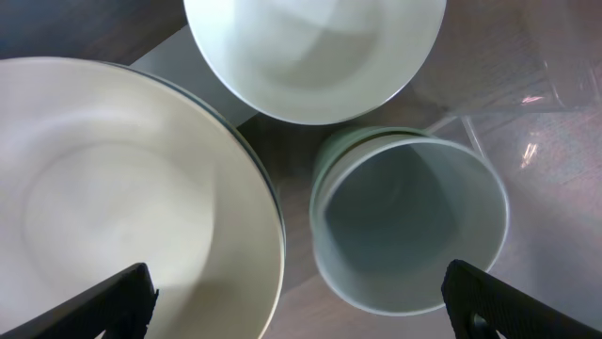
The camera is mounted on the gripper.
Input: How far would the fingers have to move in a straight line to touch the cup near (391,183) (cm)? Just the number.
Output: 15.1
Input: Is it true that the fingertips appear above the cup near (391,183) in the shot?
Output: no
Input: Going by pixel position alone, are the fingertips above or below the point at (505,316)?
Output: above
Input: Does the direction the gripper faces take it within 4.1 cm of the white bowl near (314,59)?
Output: no
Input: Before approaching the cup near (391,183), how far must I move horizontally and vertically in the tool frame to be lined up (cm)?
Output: 6.7 right, 3.7 down
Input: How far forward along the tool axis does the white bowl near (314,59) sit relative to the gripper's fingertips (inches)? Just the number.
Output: 5.0
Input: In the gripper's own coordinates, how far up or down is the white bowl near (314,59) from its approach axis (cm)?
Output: 5.1 up
